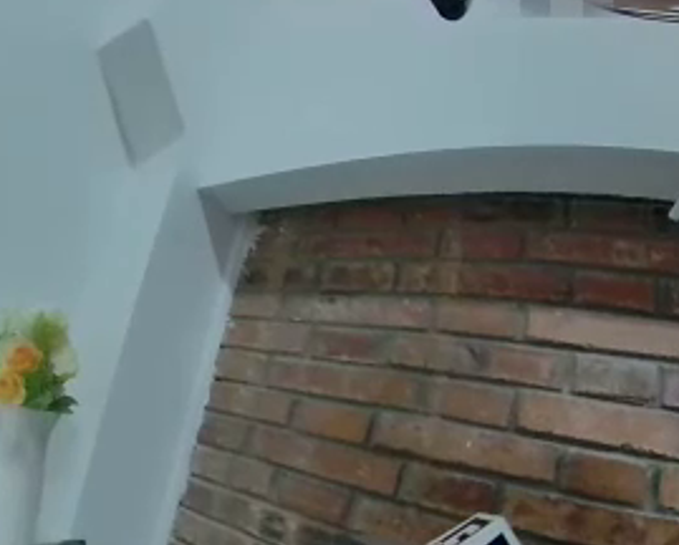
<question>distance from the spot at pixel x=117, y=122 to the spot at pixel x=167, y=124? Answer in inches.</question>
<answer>4.2 in</answer>
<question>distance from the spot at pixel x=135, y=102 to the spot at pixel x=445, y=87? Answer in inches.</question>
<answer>19.6 in</answer>
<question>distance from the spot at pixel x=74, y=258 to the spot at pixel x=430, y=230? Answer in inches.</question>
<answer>21.8 in</answer>
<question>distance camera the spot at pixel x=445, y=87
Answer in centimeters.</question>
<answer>55.2 cm</answer>
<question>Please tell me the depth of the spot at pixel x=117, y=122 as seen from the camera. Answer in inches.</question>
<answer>24.2 in</answer>
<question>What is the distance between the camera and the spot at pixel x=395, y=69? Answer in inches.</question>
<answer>23.6 in</answer>
